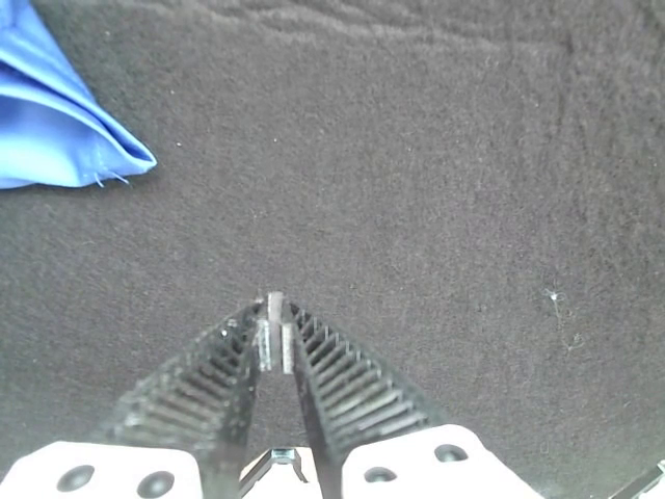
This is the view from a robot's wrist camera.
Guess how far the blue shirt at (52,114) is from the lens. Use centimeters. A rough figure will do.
17 cm
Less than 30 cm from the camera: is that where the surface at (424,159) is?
Yes
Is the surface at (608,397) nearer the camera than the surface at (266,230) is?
No
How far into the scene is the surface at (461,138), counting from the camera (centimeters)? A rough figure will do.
20 cm
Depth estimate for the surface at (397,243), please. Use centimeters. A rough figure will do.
21 cm
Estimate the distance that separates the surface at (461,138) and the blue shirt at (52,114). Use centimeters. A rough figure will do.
16 cm
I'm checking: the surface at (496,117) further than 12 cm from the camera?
Yes
